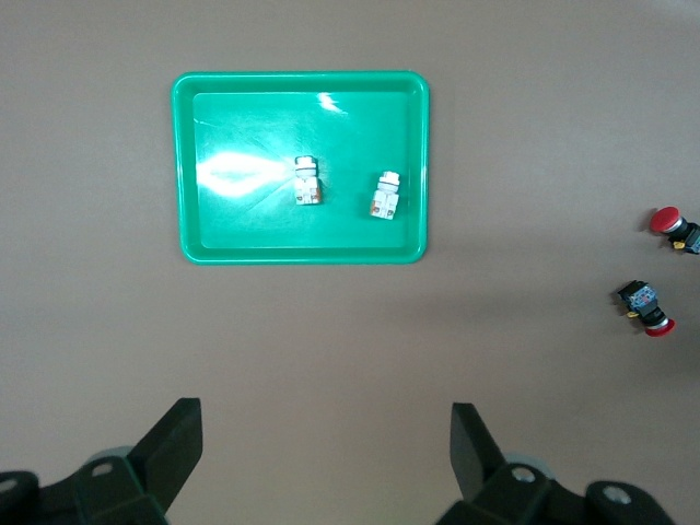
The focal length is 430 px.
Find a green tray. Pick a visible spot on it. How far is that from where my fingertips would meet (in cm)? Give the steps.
Where the fingertips would meet: pixel (326, 427), depth ≈ 16.4 cm
Green tray: pixel (242, 125), depth ≈ 57.8 cm
Forward = object depth − fingertip depth = 57.8 − 16.4 = 41.4 cm
Right of the fingertips ≈ -14.2 cm
Down from the fingertips ≈ -25.6 cm
Straight-line distance = √(forward² + right² + down²) = √(41.4² + (-14.2)² + (-25.6)²) = 50.7 cm
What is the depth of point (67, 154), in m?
0.58
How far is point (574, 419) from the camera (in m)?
0.65
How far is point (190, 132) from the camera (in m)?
0.57
